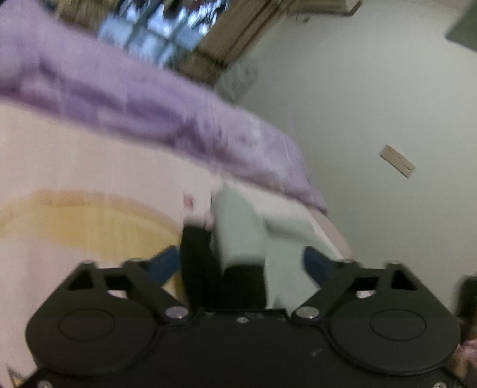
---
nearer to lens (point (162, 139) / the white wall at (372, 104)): Point (162, 139).
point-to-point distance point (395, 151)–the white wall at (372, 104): 400 millimeters.
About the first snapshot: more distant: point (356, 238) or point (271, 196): Point (356, 238).
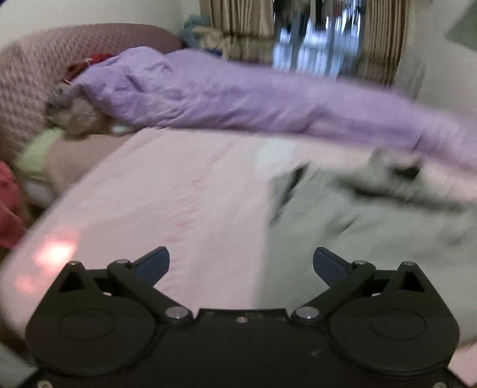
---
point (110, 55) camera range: 787 millimeters.
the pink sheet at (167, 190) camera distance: 382 millimeters.
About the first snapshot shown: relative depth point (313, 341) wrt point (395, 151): -1096 millimeters.
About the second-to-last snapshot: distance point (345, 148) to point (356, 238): 612 millimeters.
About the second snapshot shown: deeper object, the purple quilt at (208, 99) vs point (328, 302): The purple quilt at (208, 99).
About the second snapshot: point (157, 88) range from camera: 686 millimeters.
